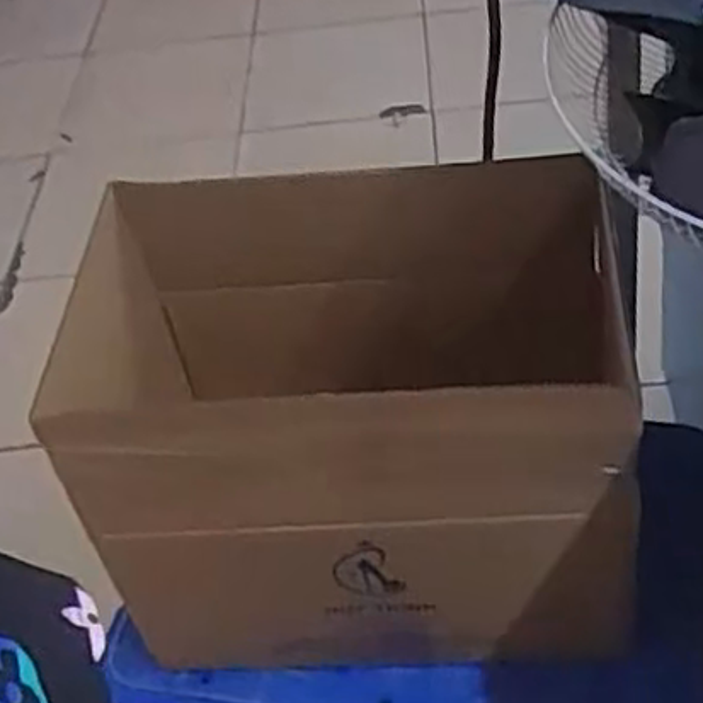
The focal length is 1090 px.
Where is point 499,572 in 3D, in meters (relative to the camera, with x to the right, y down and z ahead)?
(0.123, 0.183, 0.907)

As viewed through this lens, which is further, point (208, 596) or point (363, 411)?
point (208, 596)

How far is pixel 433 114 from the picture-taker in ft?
7.14

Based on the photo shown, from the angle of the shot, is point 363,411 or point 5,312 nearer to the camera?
point 363,411

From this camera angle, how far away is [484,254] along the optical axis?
3.354 feet

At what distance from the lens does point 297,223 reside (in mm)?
1033

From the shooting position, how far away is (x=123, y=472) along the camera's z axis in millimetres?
849

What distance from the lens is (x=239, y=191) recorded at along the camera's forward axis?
1018 millimetres

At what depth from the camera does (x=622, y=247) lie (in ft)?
3.18

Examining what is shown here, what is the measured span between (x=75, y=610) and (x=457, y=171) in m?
0.63

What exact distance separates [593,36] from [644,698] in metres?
0.59

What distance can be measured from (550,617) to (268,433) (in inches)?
17.36

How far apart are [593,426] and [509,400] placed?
6.3 cm

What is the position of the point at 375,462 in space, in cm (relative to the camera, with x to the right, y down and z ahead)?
(1.8, 8.2, 81.9)

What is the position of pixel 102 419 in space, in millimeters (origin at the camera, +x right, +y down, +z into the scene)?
(-182, 50, 824)

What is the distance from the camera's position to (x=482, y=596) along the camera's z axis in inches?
36.85

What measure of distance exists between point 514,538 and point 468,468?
0.09 m

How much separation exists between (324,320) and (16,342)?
1174mm

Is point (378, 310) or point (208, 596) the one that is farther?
point (378, 310)

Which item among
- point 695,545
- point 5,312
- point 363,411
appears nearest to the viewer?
point 363,411

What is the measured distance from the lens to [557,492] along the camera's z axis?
825 mm

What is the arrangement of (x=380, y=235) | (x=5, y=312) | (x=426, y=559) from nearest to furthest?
(x=426, y=559), (x=380, y=235), (x=5, y=312)

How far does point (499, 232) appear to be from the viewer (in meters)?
1.00
